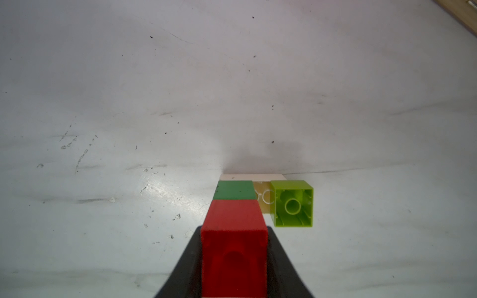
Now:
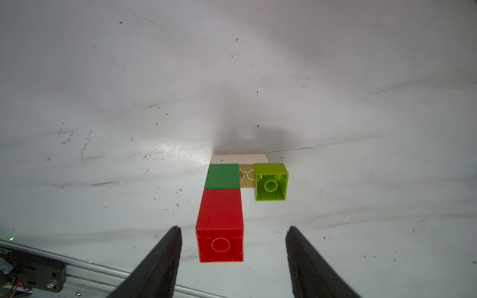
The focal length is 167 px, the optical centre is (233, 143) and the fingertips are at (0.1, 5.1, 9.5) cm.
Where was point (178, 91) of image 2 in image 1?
[193, 100]
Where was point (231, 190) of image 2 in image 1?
[246, 201]
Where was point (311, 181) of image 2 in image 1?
[336, 216]
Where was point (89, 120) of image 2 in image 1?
[96, 124]
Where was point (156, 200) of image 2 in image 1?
[147, 228]
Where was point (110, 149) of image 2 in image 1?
[110, 158]
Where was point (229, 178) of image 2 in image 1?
[242, 191]
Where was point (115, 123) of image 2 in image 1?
[123, 129]
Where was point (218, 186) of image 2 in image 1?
[230, 197]
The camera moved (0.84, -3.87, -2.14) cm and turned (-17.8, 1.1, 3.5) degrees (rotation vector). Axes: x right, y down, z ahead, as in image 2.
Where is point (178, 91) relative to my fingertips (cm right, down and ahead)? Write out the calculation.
In image 1: (193, 100)
Lens distortion: small
Without the rotation = (193, 100) rotated by (17.8, -1.1, -3.5) degrees = (179, 41)
Parallax in y = 41 - 91 = -50 px
Pixels from centre = 41 - 143 = -102 px
Depth = (focal length × move down - pixels from centre × move ahead) / parallax = (167 × (-3.87) - (-102) × (-2.14)) / (-50) = (-646.29 - 218.28) / (-50) = -864.57 / (-50) = 17.3 cm
Right of the camera ≈ -5.6 cm
Down from the camera ≈ -5.0 cm
From the fingertips = (right, down, depth) - fingertips = (-5.6, -5.0, 17.3) - (0.1, 5.1, 9.5) = (-5.7, -10.1, 7.8) cm
Between the fingers? no
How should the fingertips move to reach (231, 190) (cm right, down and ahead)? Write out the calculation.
In image 1: (246, 201)
Lens distortion: small
Without the rotation = (246, 201) rotated by (17.8, -1.1, -3.5) degrees = (244, 146)
Parallax in y = 146 - 190 = -44 px
Pixels from centre = 146 - 143 = 3 px
Depth = (focal length × move down - pixels from centre × move ahead) / parallax = (167 × (-3.87) - 3 × (-2.14)) / (-44) = (-646.29 - (-6.42)) / (-44) = -639.87 / (-44) = 14.5 cm
Right of the camera ≈ -0.1 cm
Down from the camera ≈ 3.8 cm
From the fingertips = (right, down, depth) - fingertips = (-0.1, 3.8, 14.5) - (0.1, 5.1, 9.5) = (-0.2, -1.3, 5.0) cm
Between the fingers? no
